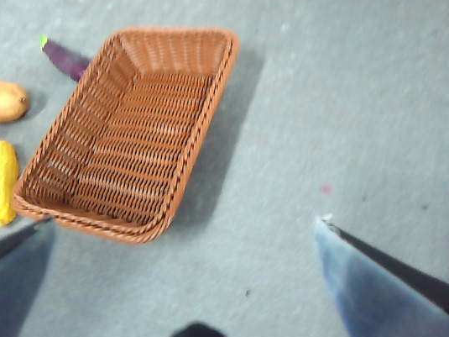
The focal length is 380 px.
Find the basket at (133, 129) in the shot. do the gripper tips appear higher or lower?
lower
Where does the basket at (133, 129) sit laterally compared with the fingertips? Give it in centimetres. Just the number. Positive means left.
8
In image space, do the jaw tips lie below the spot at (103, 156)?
yes
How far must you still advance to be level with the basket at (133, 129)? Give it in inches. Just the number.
14
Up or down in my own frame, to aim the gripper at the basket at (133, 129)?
down
